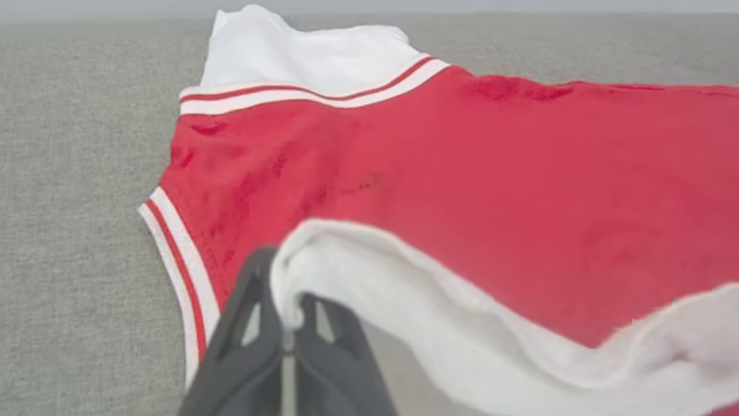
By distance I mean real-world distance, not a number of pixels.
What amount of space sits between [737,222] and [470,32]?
209mm

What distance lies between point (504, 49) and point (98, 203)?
0.289 metres

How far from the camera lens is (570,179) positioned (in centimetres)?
32.8

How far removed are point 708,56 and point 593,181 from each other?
22.1cm

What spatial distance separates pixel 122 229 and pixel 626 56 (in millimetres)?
364

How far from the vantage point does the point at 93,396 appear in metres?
0.203

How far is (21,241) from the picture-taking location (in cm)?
24.0

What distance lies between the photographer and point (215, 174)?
0.865ft

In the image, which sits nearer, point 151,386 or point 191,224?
point 151,386

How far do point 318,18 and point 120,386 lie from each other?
31.7 cm

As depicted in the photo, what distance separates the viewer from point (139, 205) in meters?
0.264

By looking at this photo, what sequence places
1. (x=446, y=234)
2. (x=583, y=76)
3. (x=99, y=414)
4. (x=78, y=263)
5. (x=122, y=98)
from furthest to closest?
(x=583, y=76), (x=122, y=98), (x=446, y=234), (x=78, y=263), (x=99, y=414)

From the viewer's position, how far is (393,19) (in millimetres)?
446

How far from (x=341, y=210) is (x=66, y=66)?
7.61 inches

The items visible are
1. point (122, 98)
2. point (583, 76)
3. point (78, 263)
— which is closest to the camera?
point (78, 263)

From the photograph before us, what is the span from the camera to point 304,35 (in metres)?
0.387

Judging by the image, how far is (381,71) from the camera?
36.0 centimetres

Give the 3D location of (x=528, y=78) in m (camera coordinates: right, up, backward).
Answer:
(0.094, 0.077, -0.373)

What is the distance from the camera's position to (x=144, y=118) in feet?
1.017

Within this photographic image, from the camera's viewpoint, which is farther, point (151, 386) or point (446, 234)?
point (446, 234)

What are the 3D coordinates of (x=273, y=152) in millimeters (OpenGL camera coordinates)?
(-44, 26, -279)

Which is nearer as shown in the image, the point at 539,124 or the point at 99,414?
the point at 99,414

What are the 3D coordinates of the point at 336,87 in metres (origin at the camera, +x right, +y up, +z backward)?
(-0.019, 0.068, -0.343)
